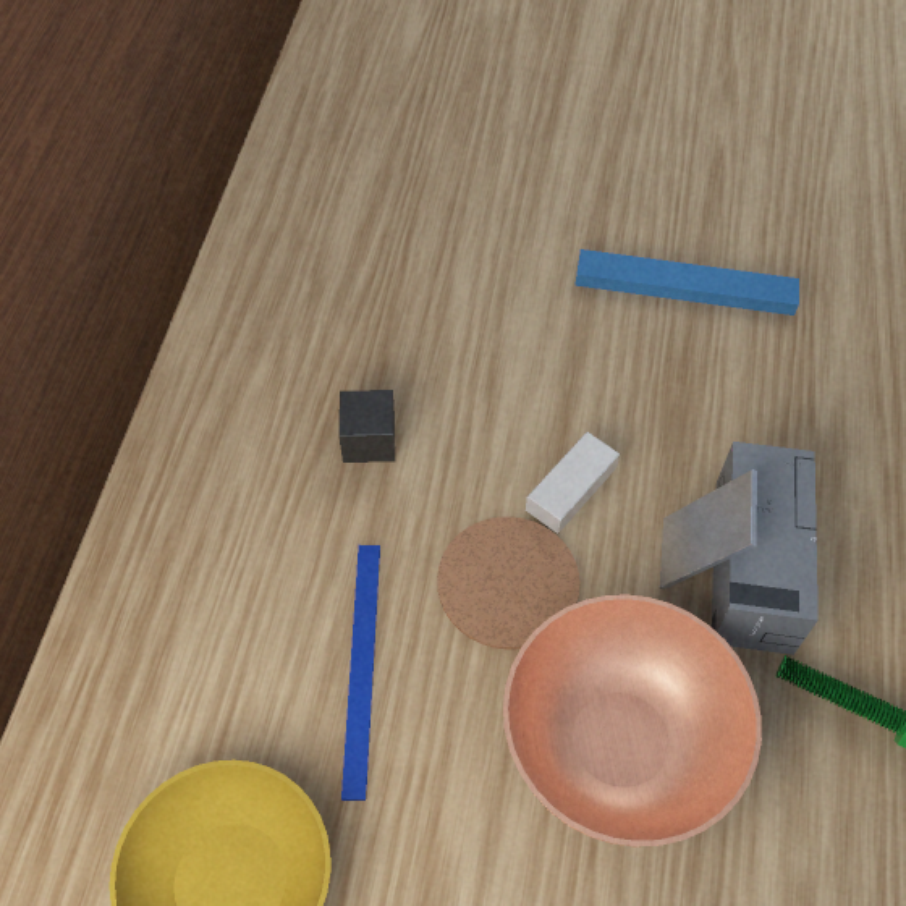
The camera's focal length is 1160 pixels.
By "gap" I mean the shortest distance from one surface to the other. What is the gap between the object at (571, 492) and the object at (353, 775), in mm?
101 mm

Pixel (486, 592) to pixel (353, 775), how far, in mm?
143 mm

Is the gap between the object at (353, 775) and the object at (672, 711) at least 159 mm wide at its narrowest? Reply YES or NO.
NO

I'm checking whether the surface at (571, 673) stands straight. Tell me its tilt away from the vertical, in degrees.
50°

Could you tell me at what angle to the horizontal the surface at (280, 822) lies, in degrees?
41°

